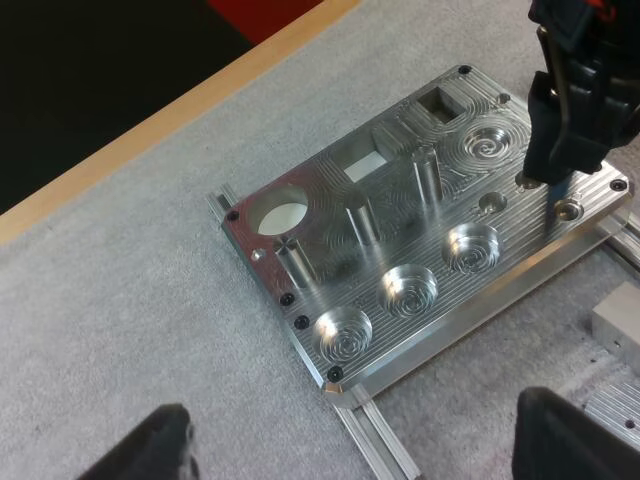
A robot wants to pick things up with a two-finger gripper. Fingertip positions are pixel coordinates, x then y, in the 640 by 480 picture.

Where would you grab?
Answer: [[274, 283], [324, 254]]

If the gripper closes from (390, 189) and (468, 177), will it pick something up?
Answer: Yes

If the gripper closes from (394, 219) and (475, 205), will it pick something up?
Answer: No

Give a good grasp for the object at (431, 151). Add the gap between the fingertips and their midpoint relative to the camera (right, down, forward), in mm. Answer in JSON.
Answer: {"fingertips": [[390, 189], [468, 174]], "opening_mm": 54, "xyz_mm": [67, -47, 420]}

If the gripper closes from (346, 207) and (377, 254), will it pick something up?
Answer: Yes

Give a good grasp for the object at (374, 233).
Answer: [[340, 237], [392, 218]]

